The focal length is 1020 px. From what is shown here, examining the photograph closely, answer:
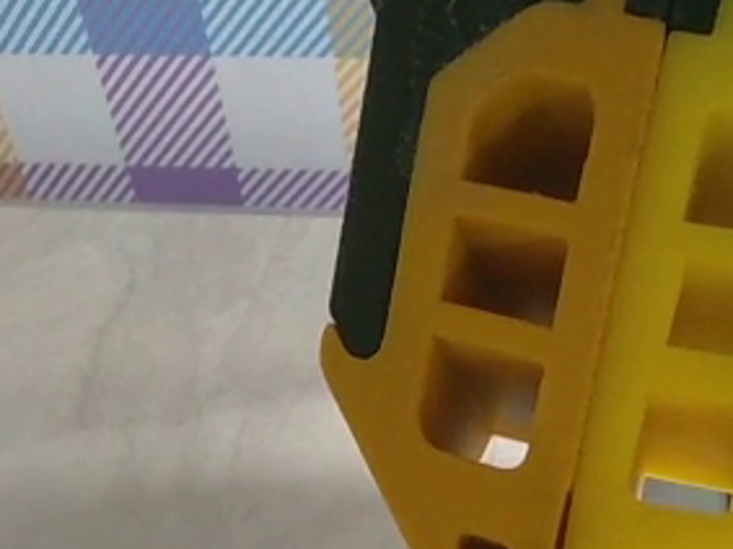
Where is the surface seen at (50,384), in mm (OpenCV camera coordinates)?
(-175, 63, 597)

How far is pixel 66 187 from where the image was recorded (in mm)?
853

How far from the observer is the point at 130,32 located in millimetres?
759

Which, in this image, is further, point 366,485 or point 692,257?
point 366,485

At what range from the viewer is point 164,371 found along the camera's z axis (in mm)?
596

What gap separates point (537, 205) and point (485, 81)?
0.47 inches

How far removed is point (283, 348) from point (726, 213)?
51.4cm

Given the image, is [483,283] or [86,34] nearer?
[483,283]

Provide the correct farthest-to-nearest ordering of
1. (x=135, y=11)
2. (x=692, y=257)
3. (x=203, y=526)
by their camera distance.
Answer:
1. (x=135, y=11)
2. (x=203, y=526)
3. (x=692, y=257)

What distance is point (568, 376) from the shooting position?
86 millimetres

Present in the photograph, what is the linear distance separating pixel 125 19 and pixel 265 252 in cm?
20.3

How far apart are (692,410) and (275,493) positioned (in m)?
0.440

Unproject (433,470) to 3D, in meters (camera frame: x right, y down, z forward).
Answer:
(0.006, 0.018, 0.091)

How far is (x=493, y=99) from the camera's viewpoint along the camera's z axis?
3.59 inches

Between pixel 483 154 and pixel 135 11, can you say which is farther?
pixel 135 11

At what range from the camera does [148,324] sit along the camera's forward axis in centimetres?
63.2

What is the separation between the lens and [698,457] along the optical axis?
0.296ft

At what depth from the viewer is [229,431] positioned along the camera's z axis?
0.548 meters

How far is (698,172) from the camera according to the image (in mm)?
86

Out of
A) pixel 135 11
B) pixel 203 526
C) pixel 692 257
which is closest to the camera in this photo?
pixel 692 257

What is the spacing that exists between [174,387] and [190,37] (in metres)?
0.283

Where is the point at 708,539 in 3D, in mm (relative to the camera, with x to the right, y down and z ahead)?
(29, 23, 82)
